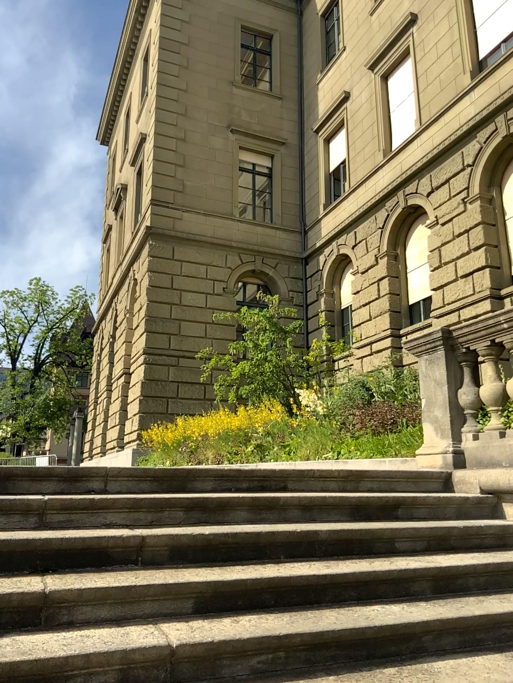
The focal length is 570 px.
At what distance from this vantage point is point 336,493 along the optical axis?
3420 millimetres

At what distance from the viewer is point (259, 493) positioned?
127 inches

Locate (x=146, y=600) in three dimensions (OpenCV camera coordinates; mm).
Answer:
(-418, 1028, 2193)

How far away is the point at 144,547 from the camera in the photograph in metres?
2.55

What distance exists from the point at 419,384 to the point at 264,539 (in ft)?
7.87

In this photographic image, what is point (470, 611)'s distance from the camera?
238 cm

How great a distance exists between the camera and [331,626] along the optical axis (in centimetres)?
217

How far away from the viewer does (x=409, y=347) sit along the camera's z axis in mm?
4824

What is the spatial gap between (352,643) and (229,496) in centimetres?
109

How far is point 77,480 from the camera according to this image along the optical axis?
3062 mm

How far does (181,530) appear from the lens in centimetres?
264

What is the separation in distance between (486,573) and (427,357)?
206 centimetres

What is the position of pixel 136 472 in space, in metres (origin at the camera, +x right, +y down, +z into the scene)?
(-0.68, 0.78, 3.23)

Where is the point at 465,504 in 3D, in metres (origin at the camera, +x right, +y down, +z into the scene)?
(1.33, 1.08, 3.61)

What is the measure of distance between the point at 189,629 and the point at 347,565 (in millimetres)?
935

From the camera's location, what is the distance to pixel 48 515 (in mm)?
2684
